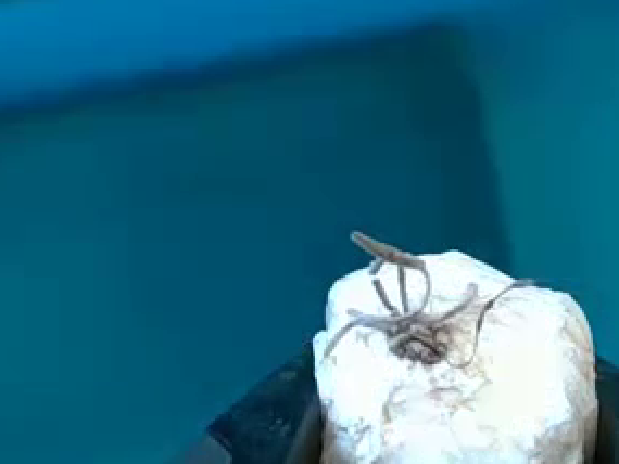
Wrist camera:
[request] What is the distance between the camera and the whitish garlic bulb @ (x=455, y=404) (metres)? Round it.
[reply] roughly 0.08 metres
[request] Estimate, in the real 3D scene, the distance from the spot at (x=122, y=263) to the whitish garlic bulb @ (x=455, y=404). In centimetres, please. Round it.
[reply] roughly 11 centimetres
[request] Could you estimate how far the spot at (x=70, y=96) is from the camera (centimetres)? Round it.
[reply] roughly 16 centimetres
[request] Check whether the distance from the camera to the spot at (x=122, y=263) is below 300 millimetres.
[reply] yep
